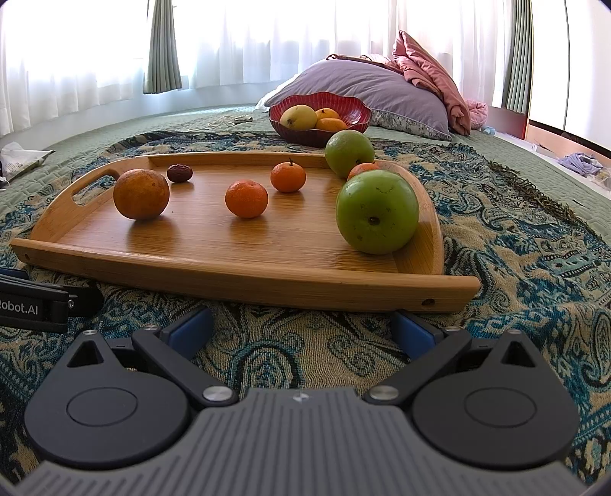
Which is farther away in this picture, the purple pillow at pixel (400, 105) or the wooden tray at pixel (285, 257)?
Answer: purple pillow
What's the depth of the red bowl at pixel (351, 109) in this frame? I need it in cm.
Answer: 58.4
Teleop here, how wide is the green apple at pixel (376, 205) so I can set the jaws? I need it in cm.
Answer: 5.4
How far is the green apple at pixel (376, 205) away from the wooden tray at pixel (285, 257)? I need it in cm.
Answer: 6.9
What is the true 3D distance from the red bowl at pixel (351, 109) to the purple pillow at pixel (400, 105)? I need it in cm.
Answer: 30.8
